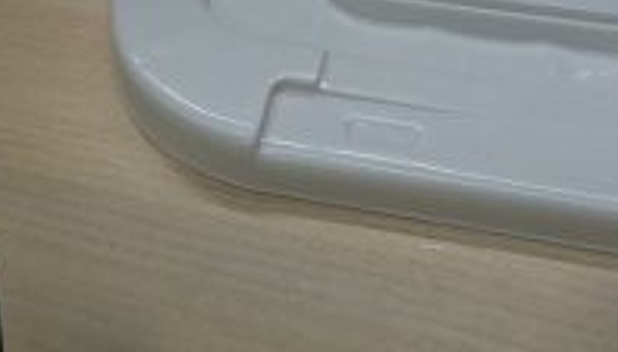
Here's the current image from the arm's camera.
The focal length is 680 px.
The lid at (x=566, y=55) lies at a distance from point (x=381, y=344) of about 6.4 cm.
From where the picture was taken, point (x=10, y=42) is about 14.4 cm away.
Out of point (x=7, y=117) and point (x=434, y=325), the one further from the camera is point (x=7, y=117).
In this image, the depth of the lid at (x=566, y=55) is roughly 12.9 cm.
Point (x=487, y=61) lies at roughly 12.9 cm from the camera.
